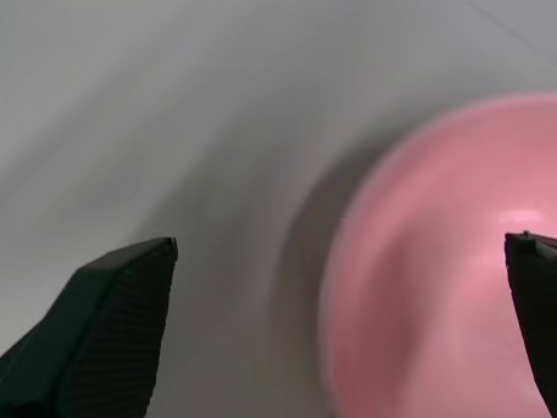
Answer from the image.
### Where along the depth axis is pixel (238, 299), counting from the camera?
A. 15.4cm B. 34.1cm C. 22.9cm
A

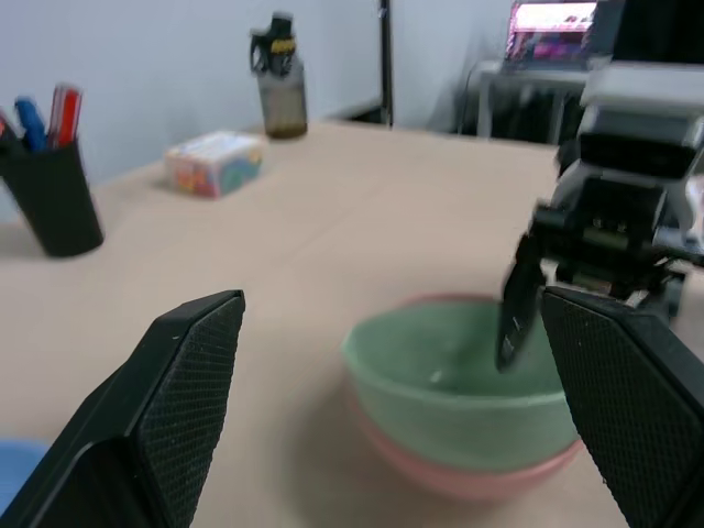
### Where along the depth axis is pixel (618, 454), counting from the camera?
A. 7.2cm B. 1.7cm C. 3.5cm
A

